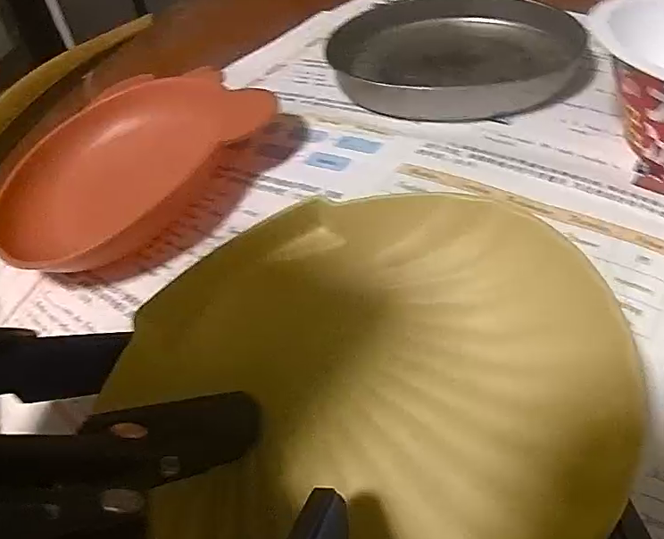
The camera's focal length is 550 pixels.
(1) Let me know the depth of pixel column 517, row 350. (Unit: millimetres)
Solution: 141 mm
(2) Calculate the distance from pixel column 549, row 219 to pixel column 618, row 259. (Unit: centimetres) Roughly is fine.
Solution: 3 cm
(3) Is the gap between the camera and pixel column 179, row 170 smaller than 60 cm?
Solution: Yes
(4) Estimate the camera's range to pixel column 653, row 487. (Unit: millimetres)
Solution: 110 mm
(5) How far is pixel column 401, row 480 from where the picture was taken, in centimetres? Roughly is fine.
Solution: 13 cm
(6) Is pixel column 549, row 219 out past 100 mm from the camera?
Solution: Yes
